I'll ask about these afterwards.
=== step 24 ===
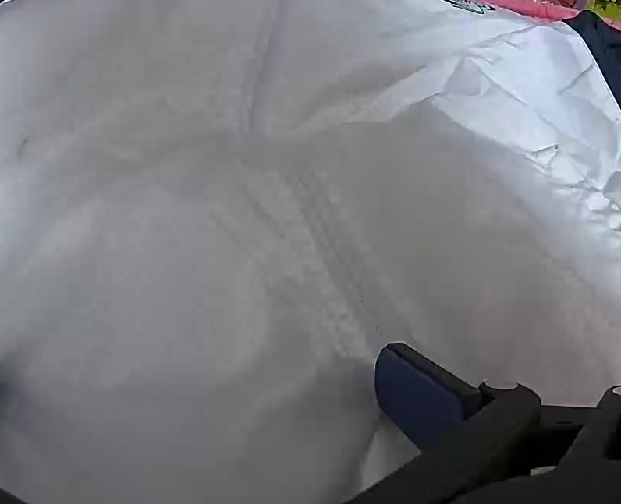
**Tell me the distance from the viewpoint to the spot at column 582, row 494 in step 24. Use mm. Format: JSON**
{"value_mm": 65}

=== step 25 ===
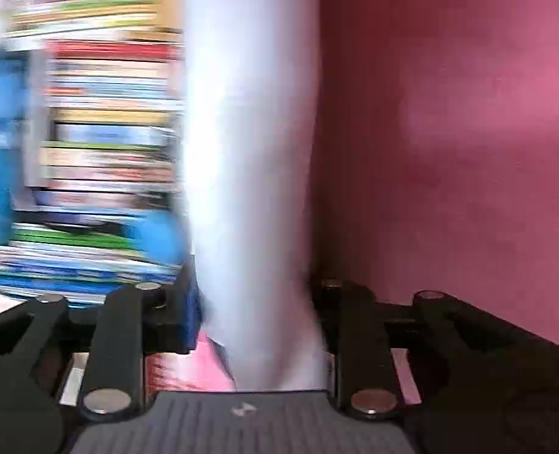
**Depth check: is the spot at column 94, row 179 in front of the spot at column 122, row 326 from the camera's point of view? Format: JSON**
{"value": false}

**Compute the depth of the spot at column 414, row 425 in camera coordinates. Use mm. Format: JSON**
{"value_mm": 59}

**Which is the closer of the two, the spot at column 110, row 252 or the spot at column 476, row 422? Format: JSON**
{"value": "spot at column 476, row 422"}

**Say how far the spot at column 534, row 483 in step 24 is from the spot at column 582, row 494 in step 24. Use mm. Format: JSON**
{"value_mm": 7}

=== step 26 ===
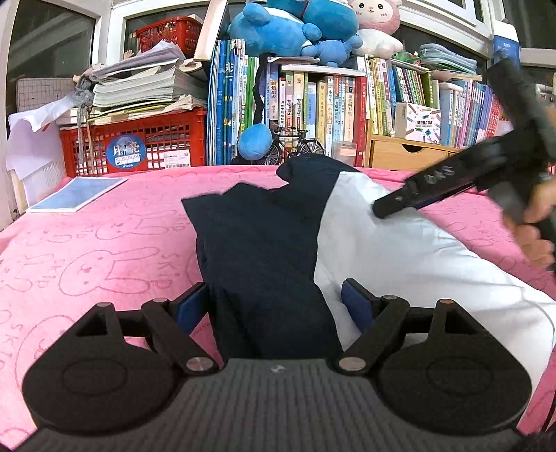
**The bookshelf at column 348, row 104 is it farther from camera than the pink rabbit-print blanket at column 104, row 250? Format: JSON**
{"value": true}

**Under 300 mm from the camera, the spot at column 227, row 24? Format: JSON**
{"value": false}

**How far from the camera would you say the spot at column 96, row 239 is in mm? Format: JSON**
{"value_mm": 244}

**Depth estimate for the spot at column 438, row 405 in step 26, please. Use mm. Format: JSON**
{"value_mm": 38}

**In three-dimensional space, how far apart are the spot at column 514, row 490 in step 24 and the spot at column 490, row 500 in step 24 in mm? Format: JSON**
{"value_mm": 4}

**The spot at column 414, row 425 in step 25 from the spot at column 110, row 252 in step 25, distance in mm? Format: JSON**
{"value_mm": 535}

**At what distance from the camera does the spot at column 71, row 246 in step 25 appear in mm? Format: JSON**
{"value_mm": 530}

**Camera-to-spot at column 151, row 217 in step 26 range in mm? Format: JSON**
{"value_mm": 302}

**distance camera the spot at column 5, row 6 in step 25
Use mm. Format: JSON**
{"value_mm": 512}

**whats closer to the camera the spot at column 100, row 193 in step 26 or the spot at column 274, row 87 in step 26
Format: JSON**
{"value": "spot at column 100, row 193 in step 26"}

